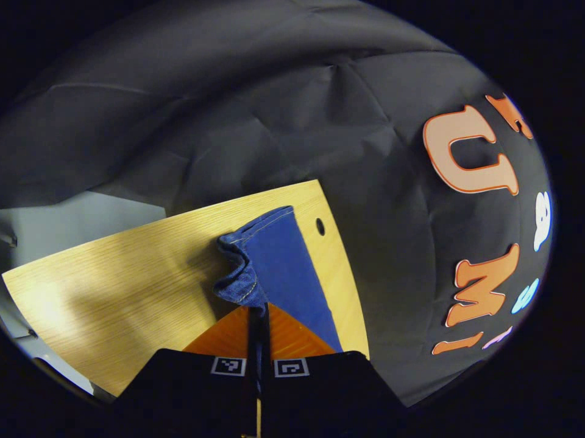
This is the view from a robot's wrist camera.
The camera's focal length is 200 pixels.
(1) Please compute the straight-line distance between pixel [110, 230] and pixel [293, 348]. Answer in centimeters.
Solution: 107.9
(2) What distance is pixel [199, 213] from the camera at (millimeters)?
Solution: 248
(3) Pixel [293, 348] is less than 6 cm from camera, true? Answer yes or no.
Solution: no
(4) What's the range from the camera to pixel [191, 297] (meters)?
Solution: 0.195
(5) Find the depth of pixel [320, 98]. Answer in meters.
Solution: 0.478
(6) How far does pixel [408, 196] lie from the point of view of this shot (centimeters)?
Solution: 52.3
